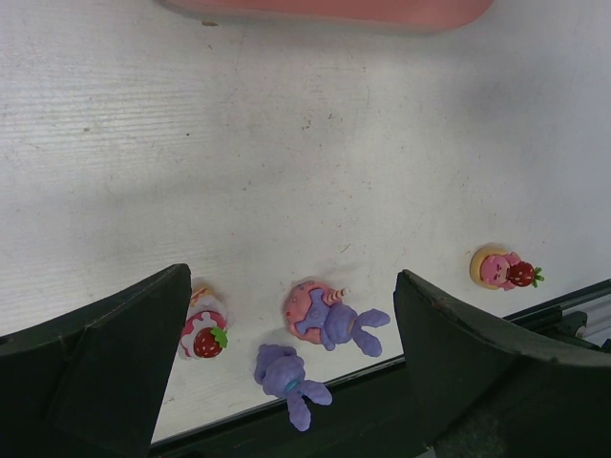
The distance between the lens and the surface at (189, 72) is 29.0 centimetres.
The range from the camera to the surface at (81, 413) is 7.8 centimetres.
The front-to-back separation from the surface at (130, 372) back to the surface at (565, 239) is 44.8 centimetres.
Of the two, the surface at (86, 382) and the surface at (344, 102), the one nearest the camera is the surface at (86, 382).
